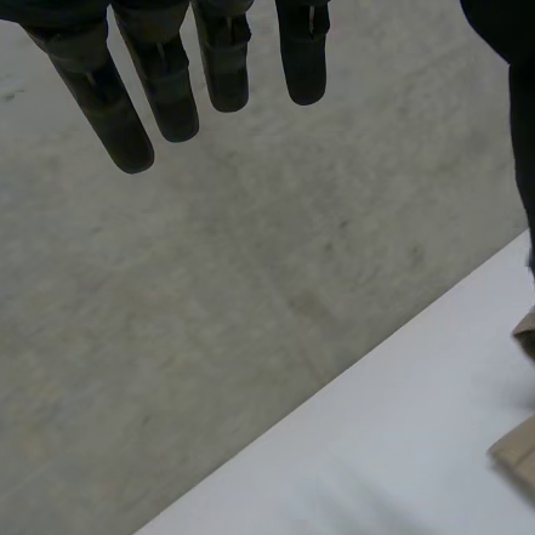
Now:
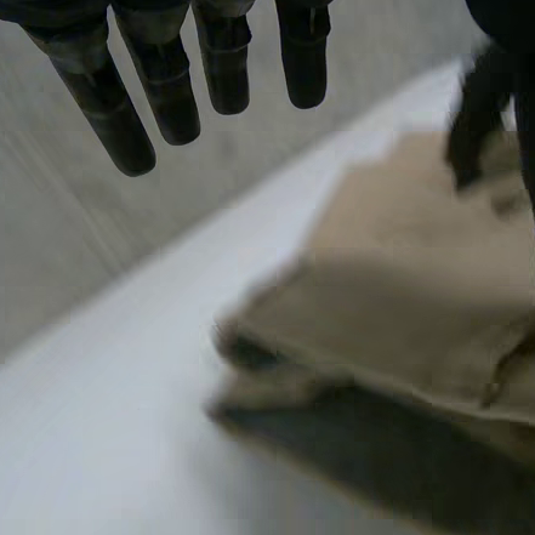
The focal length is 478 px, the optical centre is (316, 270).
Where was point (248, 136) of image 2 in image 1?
[436, 244]
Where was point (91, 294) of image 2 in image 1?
[301, 399]
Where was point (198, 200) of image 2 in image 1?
[393, 307]
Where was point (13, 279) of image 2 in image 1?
[240, 385]
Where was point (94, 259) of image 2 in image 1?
[304, 365]
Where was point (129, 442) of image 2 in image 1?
out of view
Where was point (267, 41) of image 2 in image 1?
[451, 156]
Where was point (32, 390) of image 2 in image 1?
[267, 495]
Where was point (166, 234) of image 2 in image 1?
[365, 341]
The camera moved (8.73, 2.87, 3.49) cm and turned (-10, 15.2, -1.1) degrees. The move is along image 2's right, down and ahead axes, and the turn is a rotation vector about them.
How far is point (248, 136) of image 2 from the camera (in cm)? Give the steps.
Same point in image 1: (436, 244)
Lens distortion: small
With the camera's turn undone = (436, 244) rotated by (10, -15.2, 1.1) degrees = (309, 161)
Shift in x = 309 − 248 = 61 px
Pixels from centre = 309 − 316 = -7 px
Depth = (focal length × move right − pixels from centre × move ahead) ÷ shift = (478 × 8.73 − (-7) × 3.49) ÷ 61 = (4172.94 − (-24.43)) ÷ 61 = 4197.37 ÷ 61 = 68.8 cm
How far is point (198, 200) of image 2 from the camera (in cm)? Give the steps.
Same point in image 1: (393, 307)
Lens distortion: small
With the camera's turn undone = (393, 307) rotated by (10, -15.2, 1.1) degrees = (265, 223)
Shift in x = 265 − 198 = 67 px
Pixels from centre = 265 − 316 = -51 px
Depth = (focal length × move right − pixels from centre × move ahead) ÷ shift = (478 × 8.73 − (-51) × 3.49) ÷ 67 = (4172.94 − (-177.99)) ÷ 67 = 4350.93 ÷ 67 = 64.9 cm
